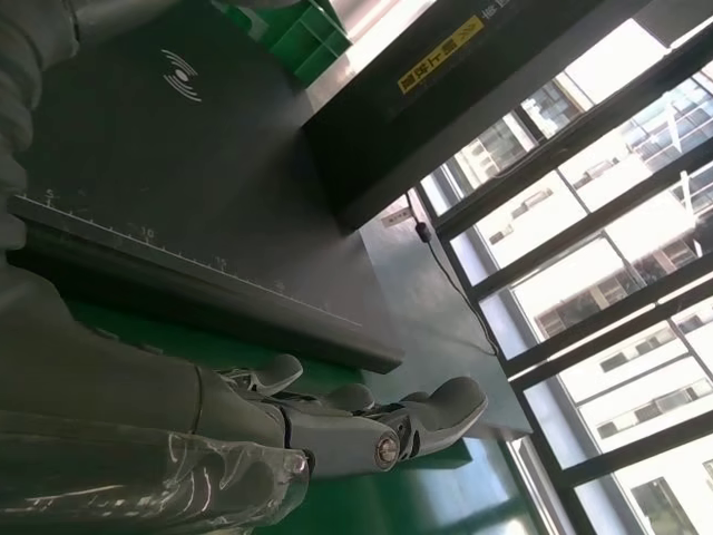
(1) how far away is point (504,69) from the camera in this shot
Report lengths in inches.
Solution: 15.0 inches
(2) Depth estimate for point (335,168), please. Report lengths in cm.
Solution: 46.2 centimetres
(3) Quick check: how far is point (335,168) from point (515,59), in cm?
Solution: 18.1 centimetres
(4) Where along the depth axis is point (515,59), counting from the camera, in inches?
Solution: 14.9 inches
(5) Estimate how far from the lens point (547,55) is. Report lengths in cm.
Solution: 36.9 centimetres
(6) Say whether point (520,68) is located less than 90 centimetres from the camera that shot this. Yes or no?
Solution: yes
